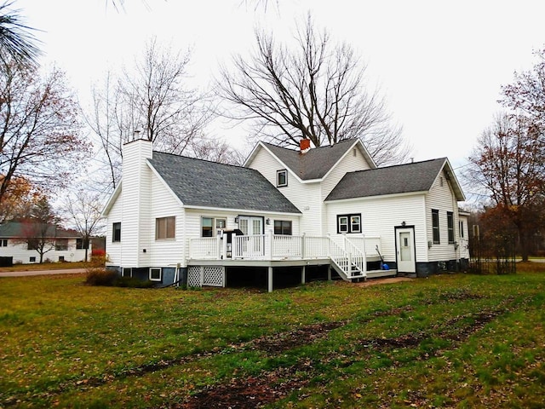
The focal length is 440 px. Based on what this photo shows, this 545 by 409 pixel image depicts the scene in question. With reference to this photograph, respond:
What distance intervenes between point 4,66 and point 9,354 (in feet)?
17.8

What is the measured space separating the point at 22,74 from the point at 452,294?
11.9m

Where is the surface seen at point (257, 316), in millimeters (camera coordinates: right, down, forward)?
(-339, 2548, 9984)

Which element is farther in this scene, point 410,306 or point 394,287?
point 394,287

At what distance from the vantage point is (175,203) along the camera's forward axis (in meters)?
18.0

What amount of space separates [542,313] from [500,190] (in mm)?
26675

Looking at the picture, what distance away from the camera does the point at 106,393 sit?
528cm

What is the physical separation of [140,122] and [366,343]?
2744 centimetres

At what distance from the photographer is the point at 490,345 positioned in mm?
6715

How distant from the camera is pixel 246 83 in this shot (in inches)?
1390

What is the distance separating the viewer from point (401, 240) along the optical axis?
19.8m

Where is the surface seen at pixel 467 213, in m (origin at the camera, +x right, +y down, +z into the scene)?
(11.72, 0.54, 26.44)

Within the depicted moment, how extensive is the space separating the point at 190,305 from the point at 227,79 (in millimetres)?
26827

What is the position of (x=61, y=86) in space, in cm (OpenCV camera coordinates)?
(-1269, -710, 2642)

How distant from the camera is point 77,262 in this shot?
1810 inches

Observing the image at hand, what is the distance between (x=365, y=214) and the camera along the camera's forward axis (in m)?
21.0

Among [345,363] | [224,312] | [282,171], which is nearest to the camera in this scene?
[345,363]

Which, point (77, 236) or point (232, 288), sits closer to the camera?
point (232, 288)

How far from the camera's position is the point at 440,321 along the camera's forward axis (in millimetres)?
8742

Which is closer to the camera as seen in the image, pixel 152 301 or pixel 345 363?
pixel 345 363

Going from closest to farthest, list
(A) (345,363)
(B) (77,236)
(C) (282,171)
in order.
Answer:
(A) (345,363)
(C) (282,171)
(B) (77,236)

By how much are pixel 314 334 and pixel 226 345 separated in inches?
65.3

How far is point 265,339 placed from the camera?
780 cm
